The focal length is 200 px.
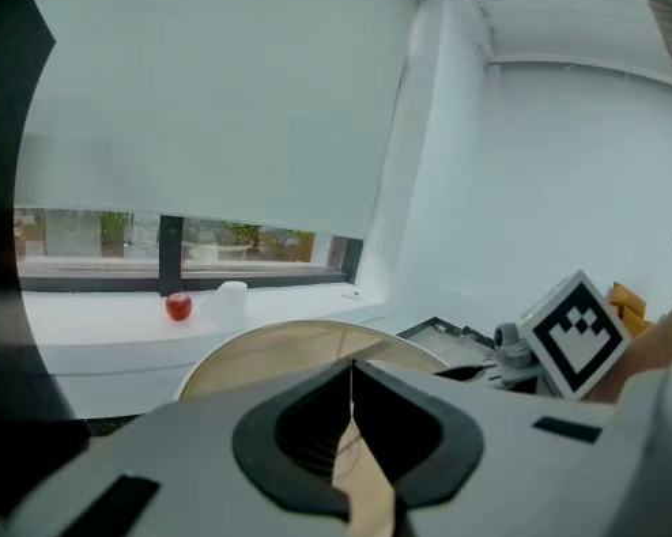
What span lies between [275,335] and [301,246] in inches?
29.70

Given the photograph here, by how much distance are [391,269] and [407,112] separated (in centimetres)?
85.2

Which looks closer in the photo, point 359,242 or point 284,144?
point 284,144

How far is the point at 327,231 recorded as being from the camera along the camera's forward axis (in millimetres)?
910

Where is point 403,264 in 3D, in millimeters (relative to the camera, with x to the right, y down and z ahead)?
(351, -21, 1041)

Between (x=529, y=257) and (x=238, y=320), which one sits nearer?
(x=238, y=320)

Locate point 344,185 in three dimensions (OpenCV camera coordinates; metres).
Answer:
(0.037, -0.377, 0.894)

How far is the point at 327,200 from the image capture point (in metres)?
0.860

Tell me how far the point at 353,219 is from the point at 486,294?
51.95 inches

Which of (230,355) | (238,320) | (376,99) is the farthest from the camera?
(376,99)

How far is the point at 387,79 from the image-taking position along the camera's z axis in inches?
32.43

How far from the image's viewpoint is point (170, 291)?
626 mm

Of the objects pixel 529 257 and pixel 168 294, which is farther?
pixel 529 257

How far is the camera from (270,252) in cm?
109.1

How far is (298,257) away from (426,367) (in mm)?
917

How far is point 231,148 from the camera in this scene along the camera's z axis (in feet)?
1.872

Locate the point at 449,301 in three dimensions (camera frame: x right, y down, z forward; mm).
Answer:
(1001, 295, 1659)

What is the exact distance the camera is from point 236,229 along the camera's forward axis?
3.059 ft

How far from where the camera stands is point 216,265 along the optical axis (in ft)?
2.839

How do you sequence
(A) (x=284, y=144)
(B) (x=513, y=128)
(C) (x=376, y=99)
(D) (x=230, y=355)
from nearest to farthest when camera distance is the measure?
1. (D) (x=230, y=355)
2. (A) (x=284, y=144)
3. (C) (x=376, y=99)
4. (B) (x=513, y=128)

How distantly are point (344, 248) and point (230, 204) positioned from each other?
0.718 m

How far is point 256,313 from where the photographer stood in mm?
680

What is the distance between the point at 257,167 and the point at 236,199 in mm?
129
